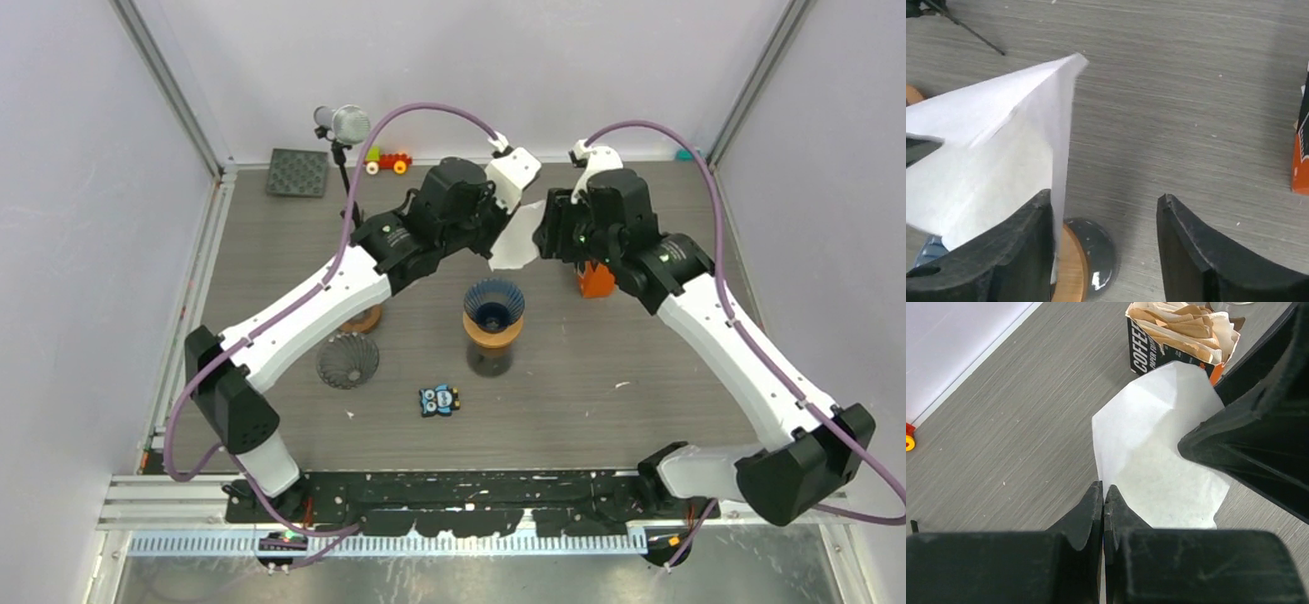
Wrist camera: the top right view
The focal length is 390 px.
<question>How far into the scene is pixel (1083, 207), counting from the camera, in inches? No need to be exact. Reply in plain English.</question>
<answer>From where the picture was taken, pixel (1083, 207) is about 17 in away.</answer>
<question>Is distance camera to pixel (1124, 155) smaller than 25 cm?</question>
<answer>no</answer>
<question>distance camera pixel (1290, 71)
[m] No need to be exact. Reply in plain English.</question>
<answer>In camera coordinates, pixel (1290, 71) has a depth of 0.39 m.</answer>
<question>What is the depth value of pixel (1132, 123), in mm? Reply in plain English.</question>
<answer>Looking through the camera, pixel (1132, 123) is about 423 mm away.</answer>
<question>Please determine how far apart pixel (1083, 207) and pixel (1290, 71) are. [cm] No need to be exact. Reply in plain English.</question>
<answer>The direct distance between pixel (1083, 207) and pixel (1290, 71) works out to 26 cm.</answer>
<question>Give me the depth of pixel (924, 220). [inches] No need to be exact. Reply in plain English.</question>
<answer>Pixel (924, 220) sits 6 in from the camera.</answer>
